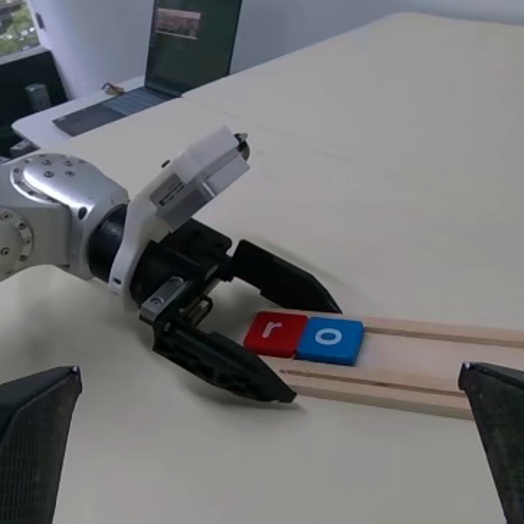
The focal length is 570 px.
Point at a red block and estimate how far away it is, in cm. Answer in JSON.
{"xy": [274, 334], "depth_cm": 31.8}
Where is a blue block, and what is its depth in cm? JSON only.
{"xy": [331, 341], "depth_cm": 30.6}
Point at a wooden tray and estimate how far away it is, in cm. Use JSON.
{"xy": [412, 360], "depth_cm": 29.2}
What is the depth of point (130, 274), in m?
0.299
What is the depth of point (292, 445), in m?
0.264
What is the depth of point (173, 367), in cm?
32.1
